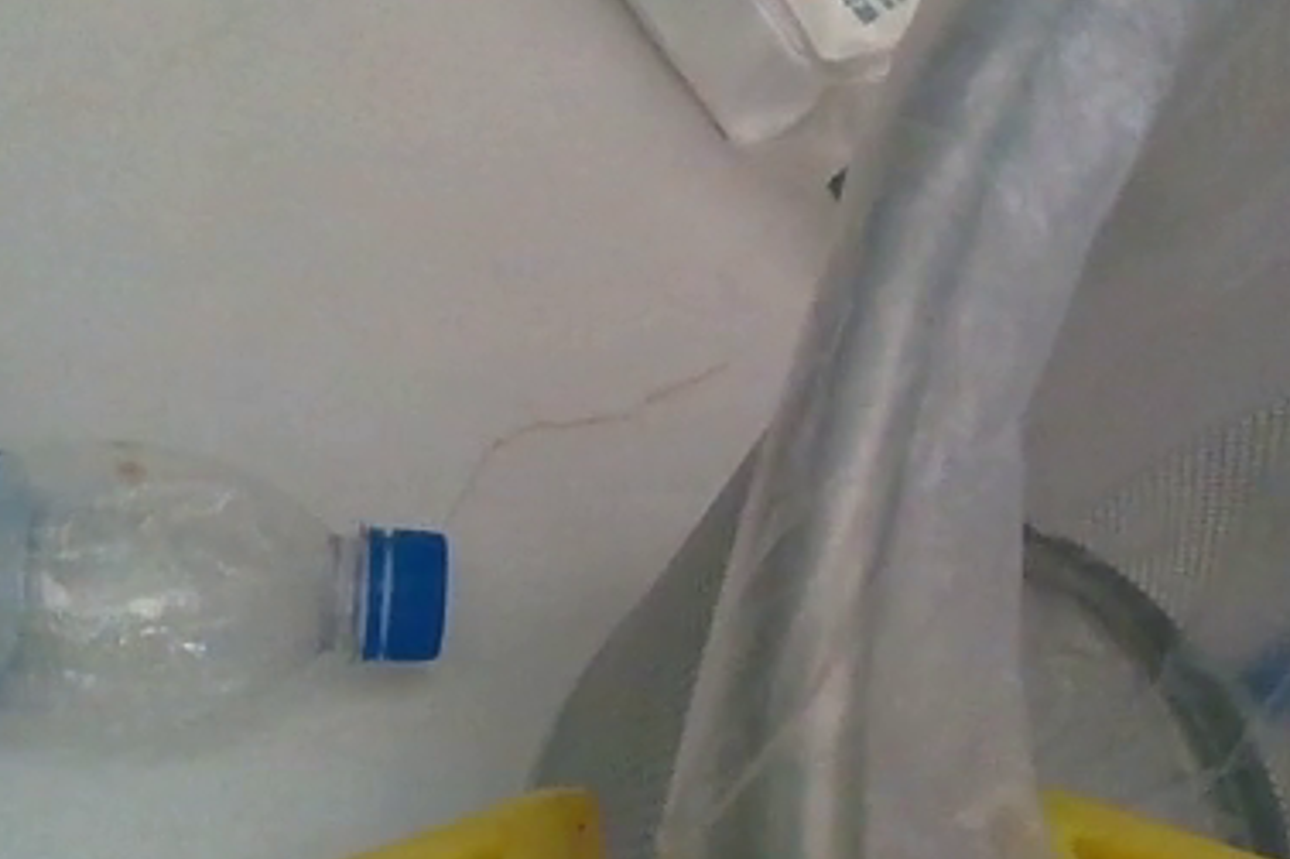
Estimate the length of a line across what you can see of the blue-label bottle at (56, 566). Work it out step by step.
Real span ≈ 6.5 cm
Opposite edges: (52, 735), (59, 448)
Apparent span = √((59 − 52)² + (735 − 448)²) = 287 px
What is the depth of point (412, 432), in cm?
35.2
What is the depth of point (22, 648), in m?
0.27
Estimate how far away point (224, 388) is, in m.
0.34
